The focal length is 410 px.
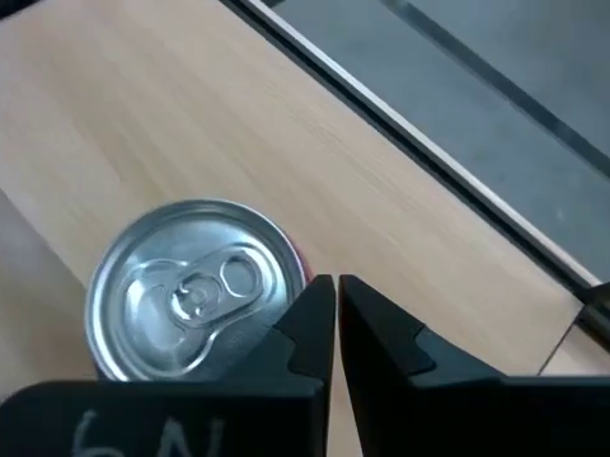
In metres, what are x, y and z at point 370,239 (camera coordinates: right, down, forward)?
(0.039, 0.006, 0.244)

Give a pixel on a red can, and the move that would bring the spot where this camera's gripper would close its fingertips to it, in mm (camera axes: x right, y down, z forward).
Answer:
[195, 307], offset (-37, 2, -7)

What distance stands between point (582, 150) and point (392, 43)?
758 millimetres

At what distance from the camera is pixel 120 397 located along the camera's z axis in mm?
35

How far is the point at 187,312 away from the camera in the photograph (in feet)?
0.334

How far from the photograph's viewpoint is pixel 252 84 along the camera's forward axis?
27.8cm

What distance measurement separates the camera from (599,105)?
1481 mm

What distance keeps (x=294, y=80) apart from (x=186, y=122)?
0.079 m

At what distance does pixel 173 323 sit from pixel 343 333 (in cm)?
4.2

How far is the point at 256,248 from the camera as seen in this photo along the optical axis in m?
0.109

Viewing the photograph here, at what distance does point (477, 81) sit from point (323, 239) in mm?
1466

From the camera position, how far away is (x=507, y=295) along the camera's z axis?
0.782ft

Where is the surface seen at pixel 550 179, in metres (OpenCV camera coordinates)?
(0.803, -0.160, 1.338)

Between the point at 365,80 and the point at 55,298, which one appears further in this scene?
the point at 365,80

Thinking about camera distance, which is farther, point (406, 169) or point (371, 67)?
point (371, 67)

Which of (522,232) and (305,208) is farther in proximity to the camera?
(522,232)

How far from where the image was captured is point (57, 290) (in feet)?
0.853

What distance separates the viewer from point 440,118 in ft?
4.549
